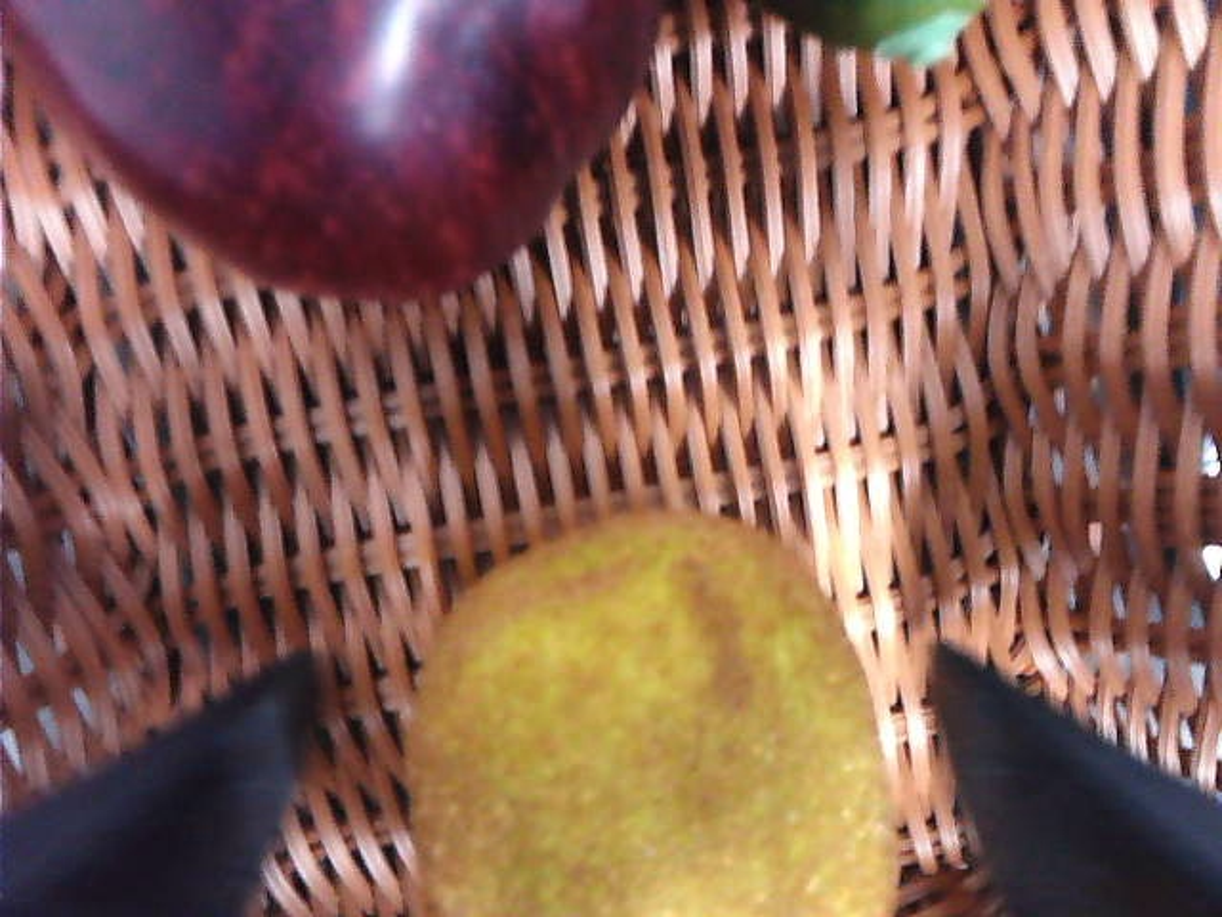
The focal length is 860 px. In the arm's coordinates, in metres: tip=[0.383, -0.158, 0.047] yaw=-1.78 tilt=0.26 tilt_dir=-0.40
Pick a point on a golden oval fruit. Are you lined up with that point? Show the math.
Golden oval fruit: at (652, 736)
Spot straight below the gripper: (632, 668)
Offset right in the picture ≈ 0.000 m
Offset up in the picture ≈ 0.005 m (as if seen from straight overhead; perspective puts the point's pixel below the landing spot)
Picture right, in the arm's axes = (cos(yaw), sin(yaw)) = (cos(-1.78), sin(-1.78)) = (-0.208, -0.978)
Picture up, in the arm's axes = (-sin(yaw), cos(yaw)) = (0.978, -0.208)
Move = offset right × picture right + offset up × picture up = 0.000 × (-0.208, -0.978) + 0.005 × (0.978, -0.208) = (0.005, -0.001) m
Goal = tip + move = (0.383, -0.158) + (0.005, -0.001) = (0.388, -0.159) m
Distance to move = √(0.005² + (-0.001)²) = 0.005 m
Lined up (within 0.02 m)? 0.005 < 0.02, so yes
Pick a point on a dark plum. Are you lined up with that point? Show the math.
Dark plum: at (327, 115)
Spot straight below the gripper: (632, 668)
Offset right in the picture ≈ -0.028 m
Offset up in the picture ≈ 0.063 m
Picture right, in the arm's axes = (cos(yaw), sin(yaw)) = (cos(-1.78), sin(-1.78)) = (-0.208, -0.978)
Picture up, in the arm's axes = (-sin(yaw), cos(yaw)) = (0.978, -0.208)
Move = offset right × picture right + offset up × picture up = -0.028 × (-0.208, -0.978) + 0.063 × (0.978, -0.208) = (0.067, 0.014) m
Goal = tip + move = (0.383, -0.158) + (0.067, 0.014) = (0.450, -0.144) m
Distance to move = √(0.067² + 0.014²) = 0.068 m
Lined up (within 0.02 m)? 0.068 ≥ 0.02, so no
